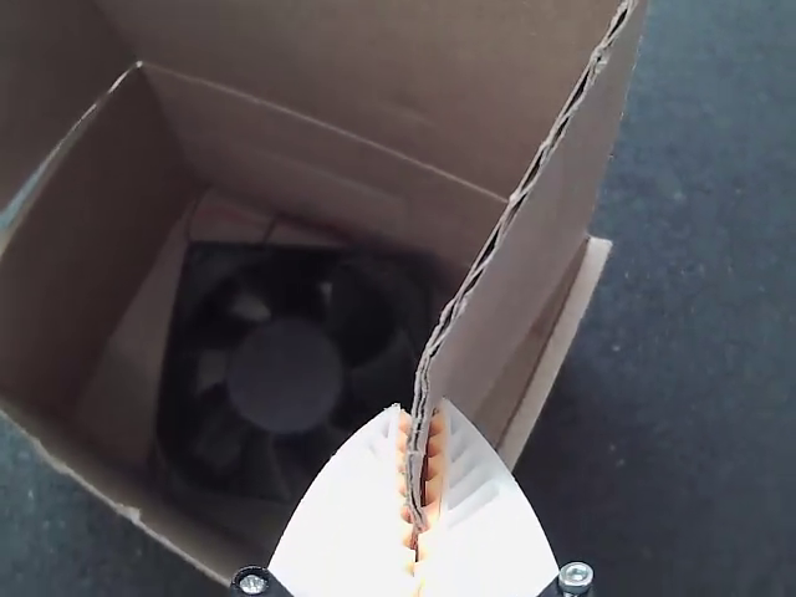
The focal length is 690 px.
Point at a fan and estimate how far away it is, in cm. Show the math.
Position in the image: (284, 374)
Opposite edges: (271, 500), (313, 248)
Span in pixels = √((313 - 271)² + (500 - 248)²) = 255 px
True span ≈ 10.3 cm
Depth = focal length × true span / span in pixels = 690 × 10.3 / 255 = 27.9 cm
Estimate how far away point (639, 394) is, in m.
0.262
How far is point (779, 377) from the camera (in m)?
0.262
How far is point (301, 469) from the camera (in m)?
0.252
